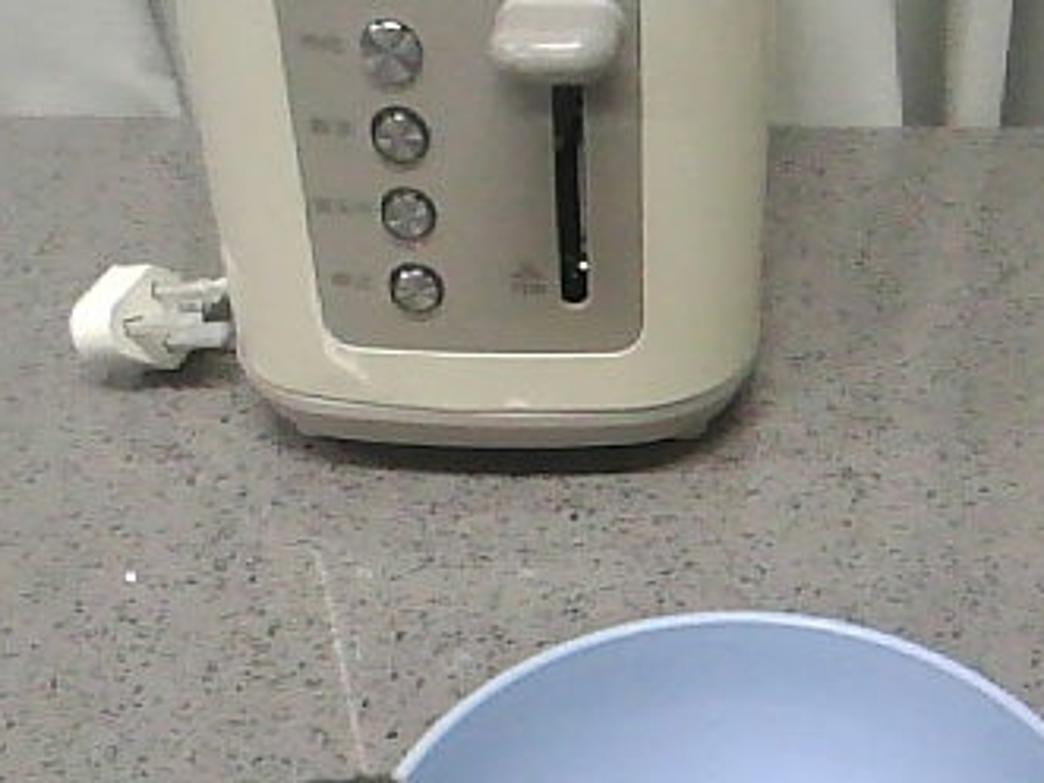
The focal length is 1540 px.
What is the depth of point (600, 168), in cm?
38.0
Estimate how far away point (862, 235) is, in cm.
56.7
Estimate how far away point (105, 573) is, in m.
0.404
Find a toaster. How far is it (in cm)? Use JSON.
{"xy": [477, 45], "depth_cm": 35.9}
